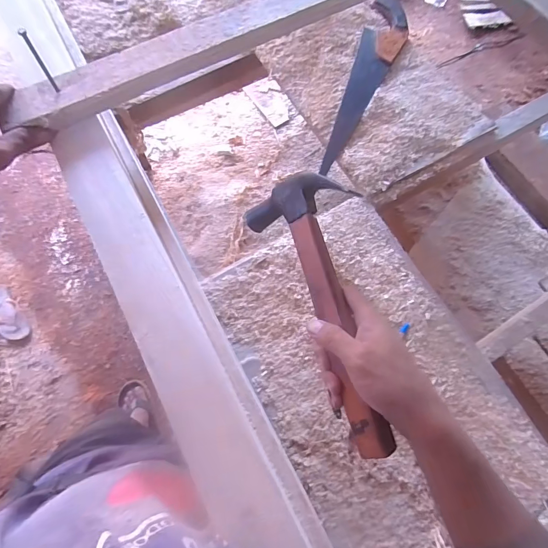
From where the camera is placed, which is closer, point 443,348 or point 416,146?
point 443,348

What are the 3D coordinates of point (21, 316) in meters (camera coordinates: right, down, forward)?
(-0.947, 0.161, 1.341)

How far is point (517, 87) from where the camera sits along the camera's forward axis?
1757 mm

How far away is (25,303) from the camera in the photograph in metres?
1.364

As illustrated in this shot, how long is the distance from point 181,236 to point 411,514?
119.9 cm

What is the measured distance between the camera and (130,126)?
718mm

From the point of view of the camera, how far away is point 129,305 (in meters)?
0.336

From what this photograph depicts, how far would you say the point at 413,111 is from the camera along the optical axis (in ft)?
2.228

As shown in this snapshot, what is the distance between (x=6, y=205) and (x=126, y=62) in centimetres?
143.4

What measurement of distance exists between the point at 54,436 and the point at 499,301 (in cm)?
143.4

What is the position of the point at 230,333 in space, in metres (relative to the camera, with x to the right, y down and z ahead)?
(-0.065, 0.090, 0.536)

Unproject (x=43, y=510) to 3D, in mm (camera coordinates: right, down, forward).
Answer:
(-202, 206, 313)

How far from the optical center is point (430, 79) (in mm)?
728

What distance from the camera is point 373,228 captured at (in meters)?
0.612

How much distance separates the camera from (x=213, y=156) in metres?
1.560

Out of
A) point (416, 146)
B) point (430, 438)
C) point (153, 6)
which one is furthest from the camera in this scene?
point (153, 6)

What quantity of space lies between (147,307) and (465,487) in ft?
1.013

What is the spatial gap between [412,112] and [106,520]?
747 millimetres

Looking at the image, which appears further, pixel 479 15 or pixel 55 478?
pixel 479 15

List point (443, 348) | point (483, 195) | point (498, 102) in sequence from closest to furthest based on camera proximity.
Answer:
1. point (443, 348)
2. point (483, 195)
3. point (498, 102)

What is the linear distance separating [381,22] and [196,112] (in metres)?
1.107

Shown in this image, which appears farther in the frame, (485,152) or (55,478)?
(485,152)

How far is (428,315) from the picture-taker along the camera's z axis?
0.567 metres
